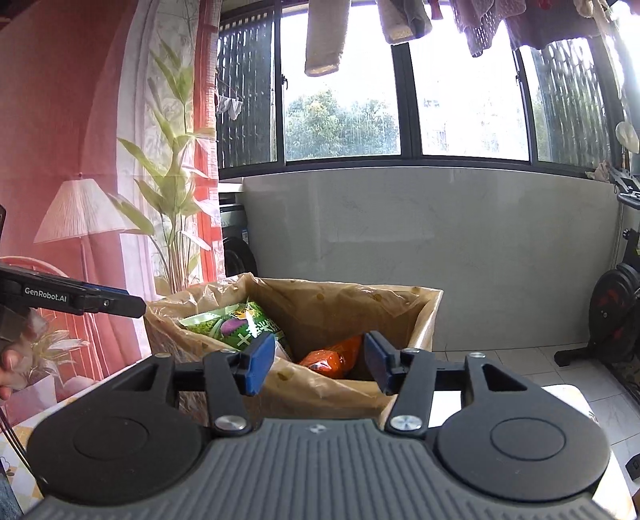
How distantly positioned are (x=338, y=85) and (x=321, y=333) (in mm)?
1561

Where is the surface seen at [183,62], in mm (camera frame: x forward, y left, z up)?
(677, 401, 606)

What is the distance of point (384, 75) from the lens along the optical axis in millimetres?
1416

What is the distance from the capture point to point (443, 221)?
138.2 cm

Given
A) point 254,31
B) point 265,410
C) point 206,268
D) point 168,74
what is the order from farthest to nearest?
point 254,31 > point 206,268 > point 168,74 > point 265,410

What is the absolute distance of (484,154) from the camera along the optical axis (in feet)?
4.533

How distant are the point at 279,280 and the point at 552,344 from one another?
176.9 cm

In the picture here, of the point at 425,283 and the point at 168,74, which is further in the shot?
the point at 425,283

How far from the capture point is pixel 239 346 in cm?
34.9

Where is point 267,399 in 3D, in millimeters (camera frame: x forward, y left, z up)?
(199, 37, -98)

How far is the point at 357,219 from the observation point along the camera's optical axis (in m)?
1.489

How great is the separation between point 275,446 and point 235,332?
32.0cm

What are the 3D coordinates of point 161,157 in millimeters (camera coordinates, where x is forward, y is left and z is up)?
(675, 411, 282)

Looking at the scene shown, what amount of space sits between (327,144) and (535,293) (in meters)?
1.435

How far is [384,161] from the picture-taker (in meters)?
1.501

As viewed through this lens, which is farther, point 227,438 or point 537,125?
point 537,125

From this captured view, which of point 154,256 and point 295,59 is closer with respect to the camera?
point 154,256

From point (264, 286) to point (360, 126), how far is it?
1369mm

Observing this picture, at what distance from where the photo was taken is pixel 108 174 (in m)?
0.526

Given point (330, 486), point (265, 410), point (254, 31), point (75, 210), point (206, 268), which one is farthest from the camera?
point (254, 31)

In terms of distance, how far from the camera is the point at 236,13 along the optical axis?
1502mm

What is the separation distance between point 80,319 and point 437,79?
1.865 m

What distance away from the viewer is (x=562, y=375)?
41.30 inches
